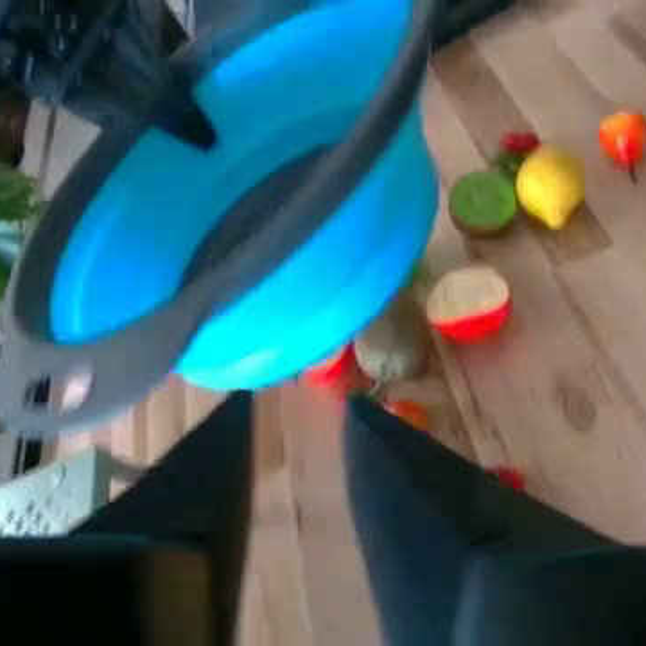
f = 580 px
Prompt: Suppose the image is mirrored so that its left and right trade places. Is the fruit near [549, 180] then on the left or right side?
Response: left

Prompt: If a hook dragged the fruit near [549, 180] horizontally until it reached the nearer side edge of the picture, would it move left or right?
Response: right

